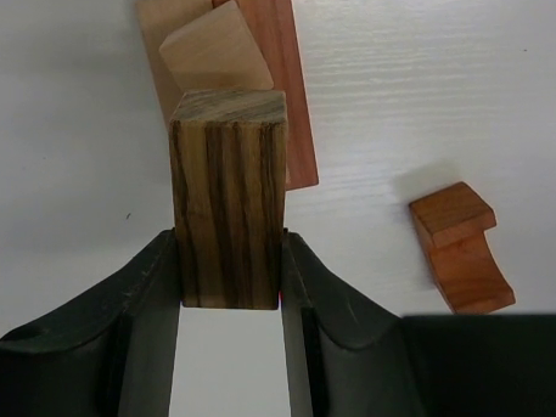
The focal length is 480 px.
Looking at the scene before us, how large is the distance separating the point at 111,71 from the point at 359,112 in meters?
0.11

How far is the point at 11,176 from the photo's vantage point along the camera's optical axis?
0.22m

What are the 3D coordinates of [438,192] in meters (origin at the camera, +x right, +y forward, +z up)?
(0.080, 0.241, 0.008)

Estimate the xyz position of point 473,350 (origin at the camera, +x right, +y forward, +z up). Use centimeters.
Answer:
(1.3, 3.4, -1.0)

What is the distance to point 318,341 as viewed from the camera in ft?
0.23

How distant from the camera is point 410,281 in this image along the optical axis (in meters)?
0.27

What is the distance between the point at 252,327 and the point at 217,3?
0.18 m

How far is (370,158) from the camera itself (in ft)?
0.76

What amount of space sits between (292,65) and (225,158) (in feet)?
0.29

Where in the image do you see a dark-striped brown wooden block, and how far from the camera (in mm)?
(229, 209), 127 mm

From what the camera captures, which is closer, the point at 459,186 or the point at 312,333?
the point at 312,333

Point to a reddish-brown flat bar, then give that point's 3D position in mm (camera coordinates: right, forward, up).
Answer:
[285, 56], at (3, 189, 61)

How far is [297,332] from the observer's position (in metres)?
0.09

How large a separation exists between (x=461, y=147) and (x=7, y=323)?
0.26 meters

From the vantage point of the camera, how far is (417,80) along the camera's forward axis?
0.21m

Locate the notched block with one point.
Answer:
[460,249]

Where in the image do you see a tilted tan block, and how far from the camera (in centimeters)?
(217, 51), 16.4 centimeters

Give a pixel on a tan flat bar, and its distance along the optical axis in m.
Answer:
[163,26], 0.178 m

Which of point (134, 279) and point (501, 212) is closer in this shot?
point (134, 279)

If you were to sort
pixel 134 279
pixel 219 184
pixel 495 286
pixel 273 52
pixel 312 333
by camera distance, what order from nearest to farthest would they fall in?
pixel 312 333, pixel 134 279, pixel 219 184, pixel 273 52, pixel 495 286

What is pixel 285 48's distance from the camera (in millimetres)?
188

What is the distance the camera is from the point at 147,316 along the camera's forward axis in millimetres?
96
